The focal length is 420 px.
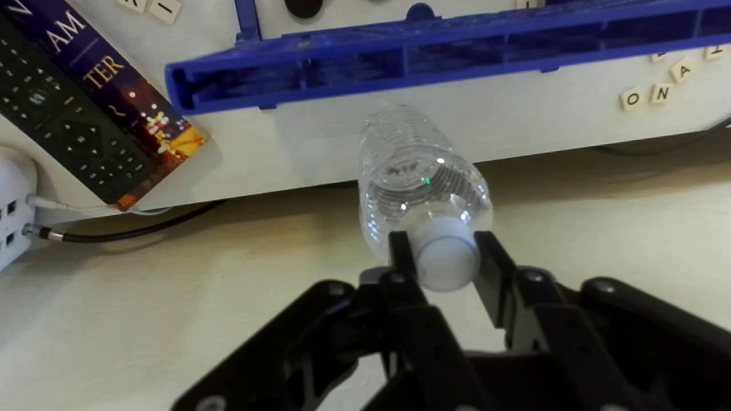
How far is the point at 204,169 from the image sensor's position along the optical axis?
15.89 inches

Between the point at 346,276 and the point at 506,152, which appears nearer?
the point at 346,276

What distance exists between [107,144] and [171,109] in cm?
5.6

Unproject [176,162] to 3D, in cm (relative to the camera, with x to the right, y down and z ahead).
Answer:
(-16.8, -4.0, 36.6)

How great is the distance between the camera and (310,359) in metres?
0.102

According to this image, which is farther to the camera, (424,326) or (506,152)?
(506,152)

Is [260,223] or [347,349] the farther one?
[260,223]

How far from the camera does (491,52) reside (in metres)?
0.151

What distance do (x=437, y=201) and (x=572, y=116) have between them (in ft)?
0.971

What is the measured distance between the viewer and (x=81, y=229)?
414 mm

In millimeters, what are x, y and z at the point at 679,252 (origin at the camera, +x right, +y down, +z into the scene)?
(274, 38, 369)

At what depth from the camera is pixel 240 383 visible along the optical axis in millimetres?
85

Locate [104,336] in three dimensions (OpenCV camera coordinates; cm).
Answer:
(-20.0, 9.7, 31.8)

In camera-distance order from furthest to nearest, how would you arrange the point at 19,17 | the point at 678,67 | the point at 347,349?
the point at 678,67, the point at 19,17, the point at 347,349

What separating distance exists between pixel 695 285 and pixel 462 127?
0.231 m

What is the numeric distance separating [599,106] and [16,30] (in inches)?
19.21

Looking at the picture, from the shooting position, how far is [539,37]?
0.151 metres

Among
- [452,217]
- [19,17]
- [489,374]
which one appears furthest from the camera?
[19,17]

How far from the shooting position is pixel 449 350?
0.288 ft

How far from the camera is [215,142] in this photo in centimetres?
39.3

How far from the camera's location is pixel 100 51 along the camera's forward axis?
32.3 centimetres

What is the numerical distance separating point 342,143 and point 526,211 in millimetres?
213

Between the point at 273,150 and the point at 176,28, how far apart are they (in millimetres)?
129
